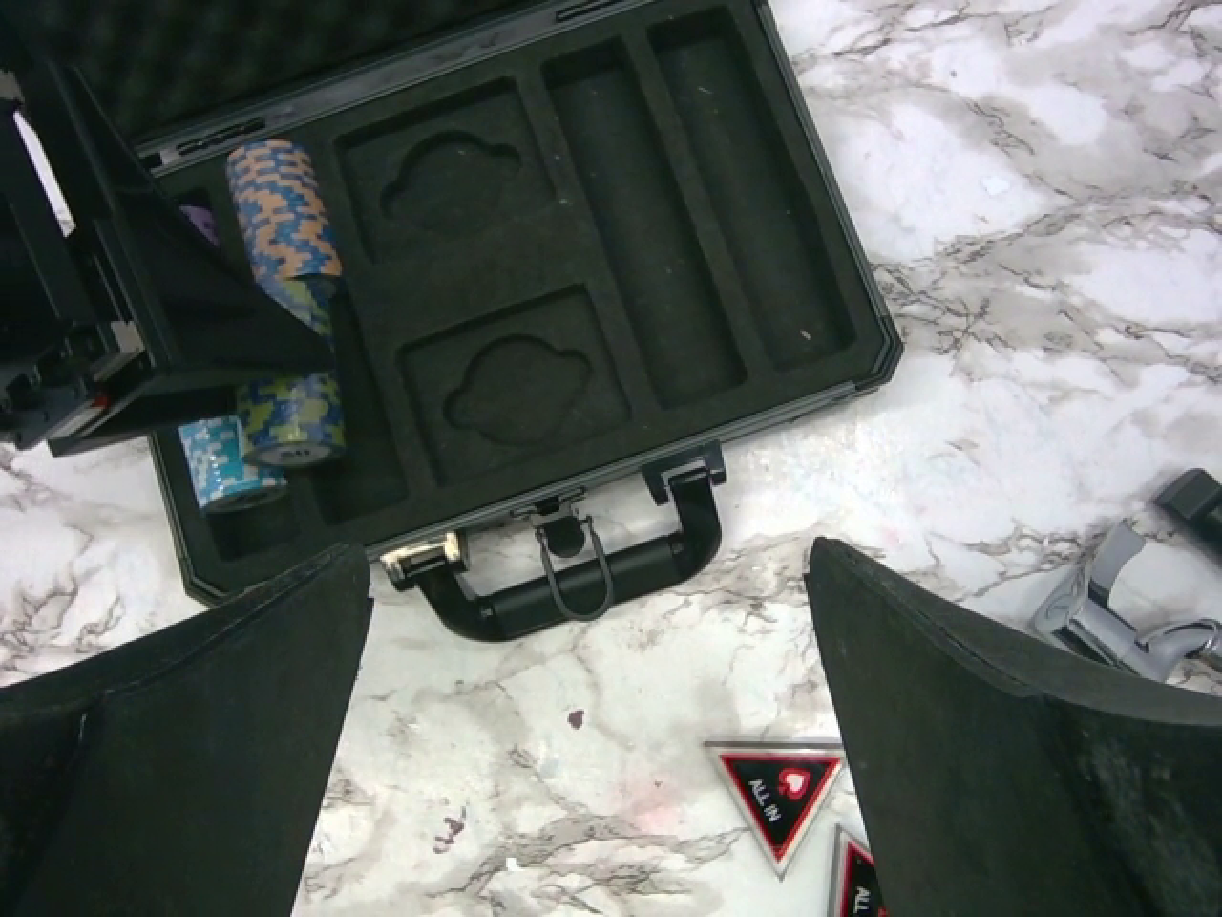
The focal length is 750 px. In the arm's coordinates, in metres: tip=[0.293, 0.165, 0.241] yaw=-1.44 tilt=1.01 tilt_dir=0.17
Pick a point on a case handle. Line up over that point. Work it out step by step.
Case handle: pixel (579, 593)
Spot straight below the gripper: (639, 567)
Gap right in the image ≈ -0.028 m
Gap up in the image ≈ -0.011 m
Image right, in the arm's axes = (cos(yaw), sin(yaw)) = (cos(-1.44), sin(-1.44)) = (0.130, -0.991)
Image up, in the arm's axes = (-sin(yaw), cos(yaw)) = (0.991, 0.130)
Move = gap right × image right + gap up × image up = -0.028 × (0.130, -0.991) + (-0.011) × (0.991, 0.130) = (-0.015, 0.026) m
New position = tip + move = (0.293, 0.165) + (-0.015, 0.026) = (0.278, 0.191) m
Distance to move = √((-0.015)² + 0.026²) = 0.030 m
Lined up before moving (within 0.02 m)? 0.030 ≥ 0.02, so no
